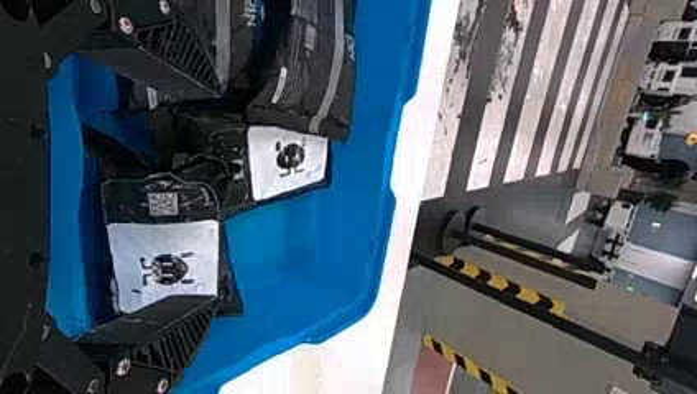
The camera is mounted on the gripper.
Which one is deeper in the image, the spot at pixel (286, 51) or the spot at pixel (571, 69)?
The spot at pixel (571, 69)
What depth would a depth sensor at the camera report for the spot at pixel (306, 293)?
0.323 m
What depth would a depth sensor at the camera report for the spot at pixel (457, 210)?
2.460 m
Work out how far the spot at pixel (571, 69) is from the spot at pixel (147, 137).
4.345 m
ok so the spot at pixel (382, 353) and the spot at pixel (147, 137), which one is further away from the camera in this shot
The spot at pixel (382, 353)
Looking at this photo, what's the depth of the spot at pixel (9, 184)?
0.082 m
